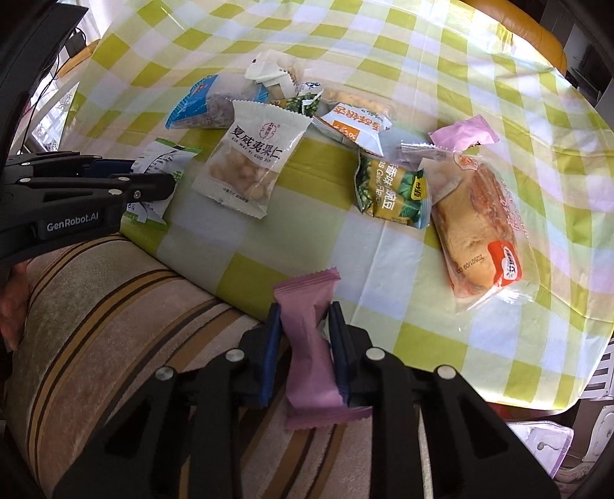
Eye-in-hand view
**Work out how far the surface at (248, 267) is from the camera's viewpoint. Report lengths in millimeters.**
It's roughly 143 mm from the lens.

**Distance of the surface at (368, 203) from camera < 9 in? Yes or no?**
yes

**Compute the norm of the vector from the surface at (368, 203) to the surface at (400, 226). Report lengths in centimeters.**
Roughly 3.1 cm.

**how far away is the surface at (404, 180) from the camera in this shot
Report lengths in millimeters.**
Roughly 146 mm from the viewpoint.

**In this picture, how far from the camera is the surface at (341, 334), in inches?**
About 3.6 in from the camera.

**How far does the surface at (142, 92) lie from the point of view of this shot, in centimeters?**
Roughly 22.9 cm.

